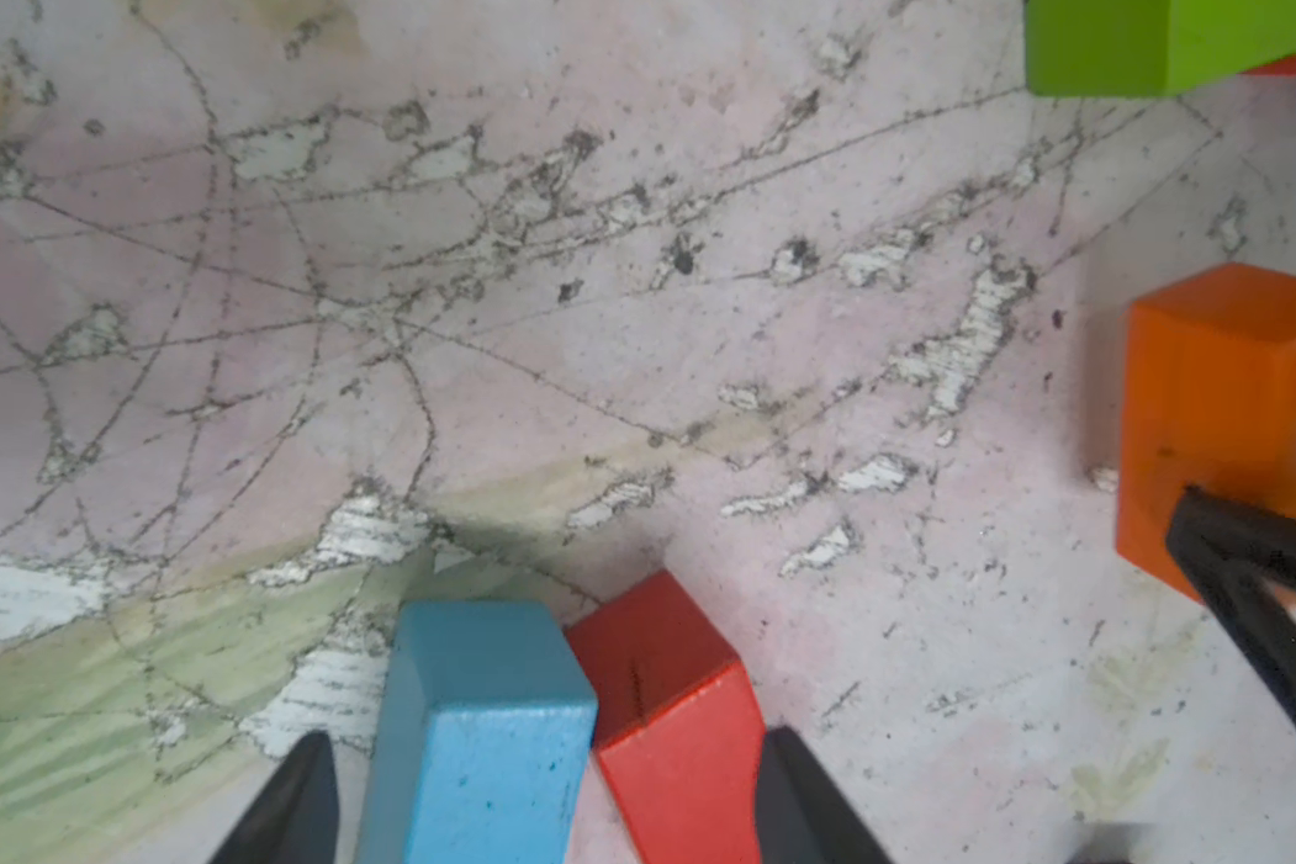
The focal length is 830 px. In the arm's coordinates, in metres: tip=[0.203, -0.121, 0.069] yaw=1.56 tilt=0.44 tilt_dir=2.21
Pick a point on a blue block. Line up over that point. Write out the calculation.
Blue block: pixel (486, 722)
Spot straight below the gripper: (435, 543)
Error right in the picture ≈ 0.001 m
Error up in the picture ≈ -0.015 m
Picture right, in the arm's axes = (cos(yaw), sin(yaw)) = (cos(1.56), sin(1.56)) = (0.011, 1.000)
Picture up, in the arm's axes = (-sin(yaw), cos(yaw)) = (-1.000, 0.011)
Move = error right · picture right + error up · picture up = 0.001 · (0.011, 1.000) + (-0.015) · (-1.000, 0.011) = (0.015, 0.001) m
Goal = tip + move = (0.203, -0.121) + (0.015, 0.001) = (0.218, -0.120) m
Distance to move = √(0.015² + 0.001²) = 0.015 m
Already lined up (within 0.02 m)? 0.015 < 0.02, so yes
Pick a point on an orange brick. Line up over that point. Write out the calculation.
Orange brick: pixel (1250, 348)
Spot straight below the gripper: (435, 543)
Error right in the picture ≈ 0.141 m
Error up in the picture ≈ 0.032 m
Picture right, in the arm's axes = (cos(yaw), sin(yaw)) = (cos(1.56), sin(1.56)) = (0.011, 1.000)
Picture up, in the arm's axes = (-sin(yaw), cos(yaw)) = (-1.000, 0.011)
Move = error right · picture right + error up · picture up = 0.141 · (0.011, 1.000) + 0.032 · (-1.000, 0.011) = (-0.030, 0.141) m
Goal = tip + move = (0.203, -0.121) + (-0.030, 0.141) = (0.173, 0.020) m
Distance to move = √((-0.030)² + 0.141²) = 0.144 m
Already lined up (within 0.02 m)? 0.144 ≥ 0.02, so no
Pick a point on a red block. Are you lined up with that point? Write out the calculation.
Red block: pixel (659, 661)
Spot straight below the gripper: (435, 543)
Error right in the picture ≈ 0.035 m
Error up in the picture ≈ -0.018 m
Picture right, in the arm's axes = (cos(yaw), sin(yaw)) = (cos(1.56), sin(1.56)) = (0.011, 1.000)
Picture up, in the arm's axes = (-sin(yaw), cos(yaw)) = (-1.000, 0.011)
Move = error right · picture right + error up · picture up = 0.035 · (0.011, 1.000) + (-0.018) · (-1.000, 0.011) = (0.018, 0.035) m
Goal = tip + move = (0.203, -0.121) + (0.018, 0.035) = (0.221, -0.086) m
Distance to move = √(0.018² + 0.035²) = 0.039 m
Lined up (within 0.02 m)? 0.039 ≥ 0.02, so no
